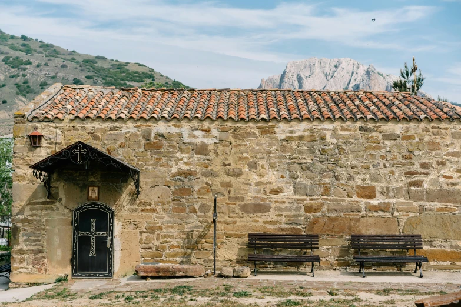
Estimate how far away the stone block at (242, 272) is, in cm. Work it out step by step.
Edge pixels: (232, 272), (250, 272)
Real size: about 36.4 cm
Apparent size = 250 - 232 = 18 px
Focal length: about 450 px
Depth = focal length * real size / apparent size = 450 * 36.4 / 18 = 910.0 cm
